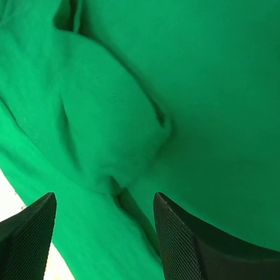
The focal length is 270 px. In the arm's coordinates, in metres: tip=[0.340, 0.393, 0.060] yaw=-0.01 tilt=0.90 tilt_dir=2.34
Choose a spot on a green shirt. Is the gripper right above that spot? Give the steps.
Green shirt: pixel (106, 128)
Spot straight below the gripper: (143, 181)
Error right in the image: about -0.028 m
Error up in the image: about 0.034 m
Image right, in the arm's axes = (cos(yaw), sin(yaw)) = (cos(-0.01), sin(-0.01)) = (1.000, -0.010)
Image up, in the arm's axes = (-sin(yaw), cos(yaw)) = (0.010, 1.000)
Move = error right * image right + error up * image up = -0.028 * (1.000, -0.010) + 0.034 * (0.010, 1.000) = (-0.028, 0.034) m
Target = tip + move = (0.340, 0.393) + (-0.028, 0.034) = (0.312, 0.427) m
Length of the move = sqrt((-0.028)^2 + 0.034^2) = 0.044 m
Lined up (within 0.02 m)? 0.044 >= 0.02, so no
